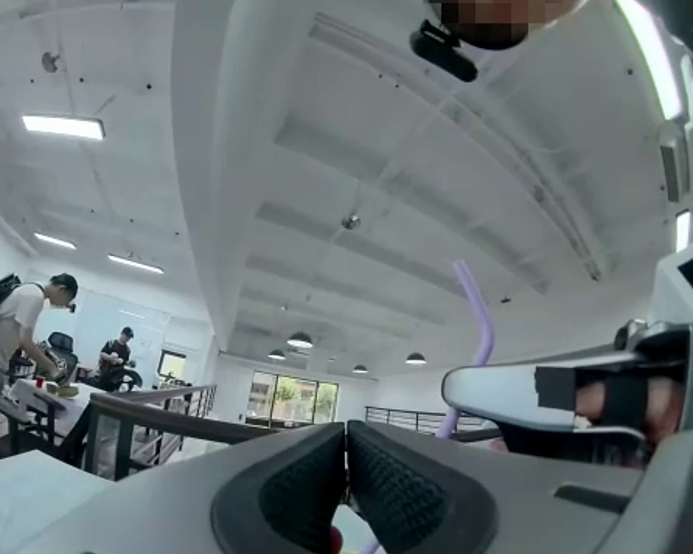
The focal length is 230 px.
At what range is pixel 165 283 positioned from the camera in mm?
4343

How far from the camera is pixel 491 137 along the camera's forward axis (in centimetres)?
183.8

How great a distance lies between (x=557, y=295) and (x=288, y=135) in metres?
5.627

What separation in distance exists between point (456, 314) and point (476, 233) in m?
3.410

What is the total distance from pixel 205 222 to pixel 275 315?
202.39 inches

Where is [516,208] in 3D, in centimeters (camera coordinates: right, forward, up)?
(224.2, 271.9, 97.4)

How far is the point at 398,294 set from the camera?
212.18 inches

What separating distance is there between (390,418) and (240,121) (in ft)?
22.941

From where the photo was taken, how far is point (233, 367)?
5582 millimetres

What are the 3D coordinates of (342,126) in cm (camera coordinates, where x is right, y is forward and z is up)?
(-3.7, 223.9, 154.8)

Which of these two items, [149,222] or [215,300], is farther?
[149,222]

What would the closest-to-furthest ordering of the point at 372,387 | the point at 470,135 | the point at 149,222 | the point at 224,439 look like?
the point at 224,439 → the point at 470,135 → the point at 149,222 → the point at 372,387

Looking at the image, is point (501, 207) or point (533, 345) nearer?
point (501, 207)

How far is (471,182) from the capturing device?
2566 millimetres

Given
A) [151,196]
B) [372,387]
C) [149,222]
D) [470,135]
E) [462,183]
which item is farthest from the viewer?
[372,387]

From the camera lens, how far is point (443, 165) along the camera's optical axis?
2452 millimetres

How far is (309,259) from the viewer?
4.528m

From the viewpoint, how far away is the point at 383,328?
663.6 centimetres

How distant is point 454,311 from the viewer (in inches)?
231.26

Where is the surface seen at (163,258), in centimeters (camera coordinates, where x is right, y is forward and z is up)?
(-392.5, 434.4, 51.8)

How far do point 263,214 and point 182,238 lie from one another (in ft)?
6.759

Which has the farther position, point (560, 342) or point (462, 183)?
point (560, 342)

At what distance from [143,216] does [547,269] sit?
7.550m
